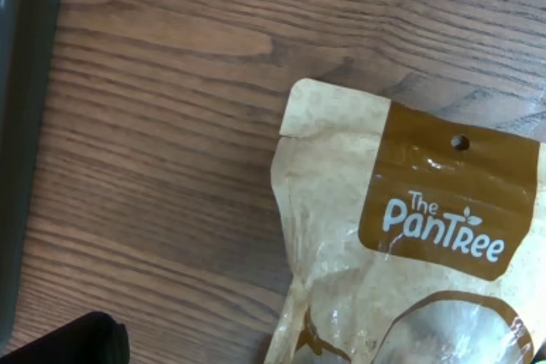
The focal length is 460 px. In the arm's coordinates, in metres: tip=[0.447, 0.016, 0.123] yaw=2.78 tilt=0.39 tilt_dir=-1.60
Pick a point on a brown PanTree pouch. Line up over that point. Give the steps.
Brown PanTree pouch: at (452, 219)
Going straight down, the gripper lands at: (366, 245)
Error right in the picture ≈ 0.033 m
Error up in the picture ≈ 0.011 m
Picture right, in the arm's axes = (cos(yaw), sin(yaw)) = (cos(2.78), sin(2.78)) = (-0.935, 0.354)
Picture up, in the arm's axes = (-sin(yaw), cos(yaw)) = (-0.354, -0.935)
Move = error right × picture right + error up × picture up = 0.033 × (-0.935, 0.354) + 0.011 × (-0.354, -0.935) = (-0.035, 0.001) m
Target = tip + move = (0.447, 0.016) + (-0.035, 0.001) = (0.412, 0.017) m
Distance to move = √((-0.035)² + 0.001²) = 0.035 m
Already lined up (within 0.02 m)? 0.035 ≥ 0.02, so no
